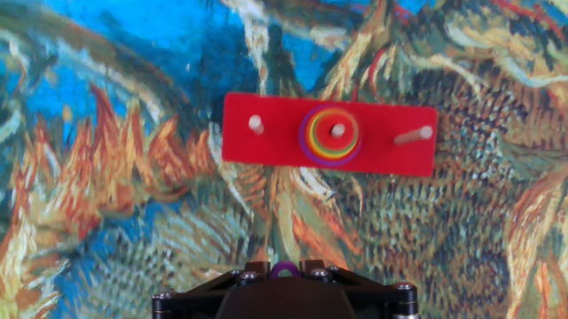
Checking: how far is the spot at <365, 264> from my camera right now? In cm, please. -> From where the picture was taken, the spot at <365, 264> is about 34.9cm away.
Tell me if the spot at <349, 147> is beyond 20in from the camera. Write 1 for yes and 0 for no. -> 0
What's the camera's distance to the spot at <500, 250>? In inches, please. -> The depth of the spot at <500, 250> is 13.9in.
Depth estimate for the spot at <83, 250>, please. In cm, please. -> The spot at <83, 250> lies at roughly 34.4cm from the camera.
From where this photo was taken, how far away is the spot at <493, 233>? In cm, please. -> From where the picture was taken, the spot at <493, 233> is about 35.2cm away.
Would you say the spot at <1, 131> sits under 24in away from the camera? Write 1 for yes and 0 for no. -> 1
